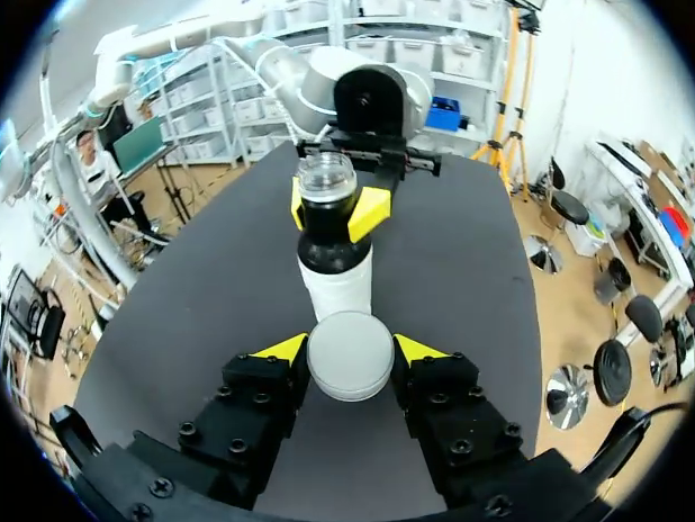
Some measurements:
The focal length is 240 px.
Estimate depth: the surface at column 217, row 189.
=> The camera is 202.3 cm from the surface at column 217, row 189.
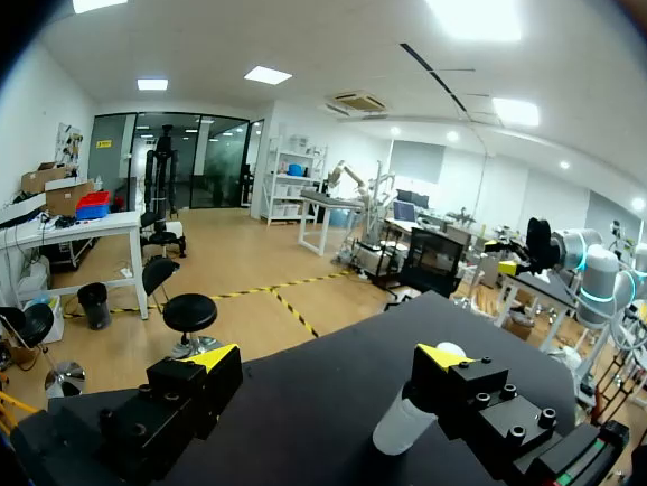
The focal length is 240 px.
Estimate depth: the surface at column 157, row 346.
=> The camera is 112.8 cm from the surface at column 157, row 346.
